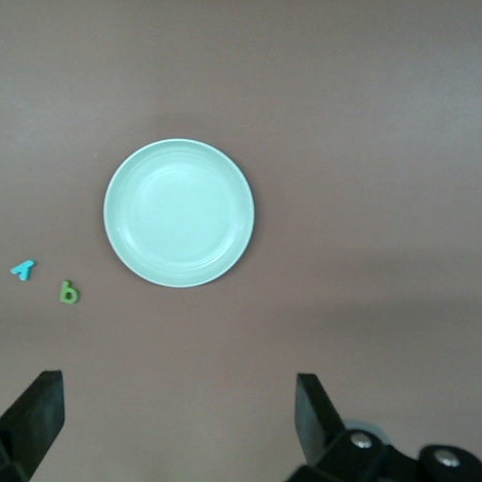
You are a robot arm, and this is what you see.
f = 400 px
Between the dark green letter and the image centre, which has the smaller pixel x-coordinate, the object or the centre?

the object

For someone facing the lens head-on, which arm, right or left, could reach the dark green letter without crossing their body?

right

